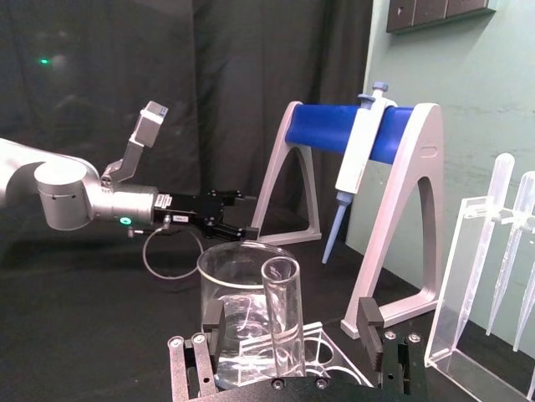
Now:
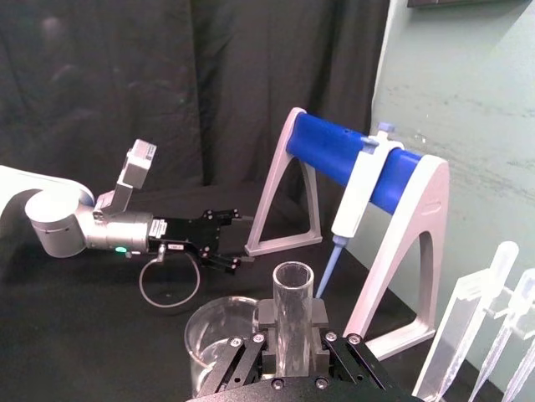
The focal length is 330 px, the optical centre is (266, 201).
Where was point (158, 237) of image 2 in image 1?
[163, 207]
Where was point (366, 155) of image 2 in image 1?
[364, 111]
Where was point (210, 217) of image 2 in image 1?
[214, 194]
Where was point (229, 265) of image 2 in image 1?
[234, 233]
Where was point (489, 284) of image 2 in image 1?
[491, 200]
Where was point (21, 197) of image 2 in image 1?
[27, 169]
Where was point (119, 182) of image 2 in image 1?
[131, 140]
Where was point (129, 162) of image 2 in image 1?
[143, 116]
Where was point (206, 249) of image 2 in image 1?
[212, 218]
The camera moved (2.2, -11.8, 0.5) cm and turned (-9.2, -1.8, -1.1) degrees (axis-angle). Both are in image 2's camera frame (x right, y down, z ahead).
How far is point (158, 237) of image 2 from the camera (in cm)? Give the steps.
Same point in image 1: (163, 207)
Lens distortion: small
Without the rotation = (163, 207) rotated by (9.2, 1.8, 1.1) degrees = (174, 152)
Parallax in y = 152 − 237 = -85 px
Pixels from centre = 152 − 201 = -49 px
Depth = (focal length × move down − pixels from centre × move ahead) / parallax = (330 × (-11.8) − (-49) × 0.5) / (-85) = (-3894 − (-24.5)) / (-85) = -3869.5 / (-85) = 45.5 cm
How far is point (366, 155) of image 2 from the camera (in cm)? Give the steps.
Same point in image 1: (364, 111)
Lens distortion: small
Without the rotation = (364, 111) rotated by (9.2, 1.8, 1.1) degrees = (384, 52)
Parallax in y = 52 − 155 = -103 px
Pixels from centre = 52 − 201 = -149 px
Depth = (focal length × move down − pixels from centre × move ahead) / parallax = (330 × (-11.8) − (-149) × 0.5) / (-103) = (-3894 − (-74.5)) / (-103) = -3819.5 / (-103) = 37.1 cm
